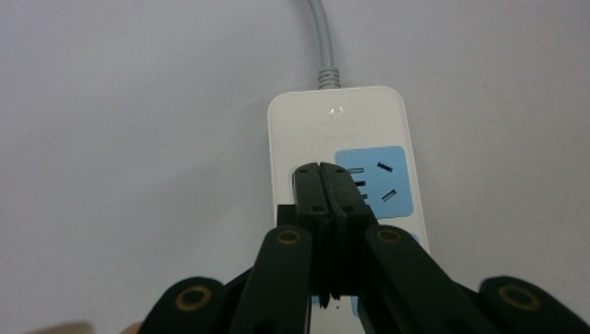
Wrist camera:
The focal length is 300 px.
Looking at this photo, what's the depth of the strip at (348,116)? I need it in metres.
about 0.16 metres
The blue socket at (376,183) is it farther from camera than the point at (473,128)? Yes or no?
no
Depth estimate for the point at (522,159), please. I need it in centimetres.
about 18 centimetres
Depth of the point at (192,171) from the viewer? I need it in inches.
about 7 inches
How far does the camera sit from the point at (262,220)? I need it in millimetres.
about 172 millimetres
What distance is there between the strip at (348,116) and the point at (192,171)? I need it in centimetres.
about 9 centimetres
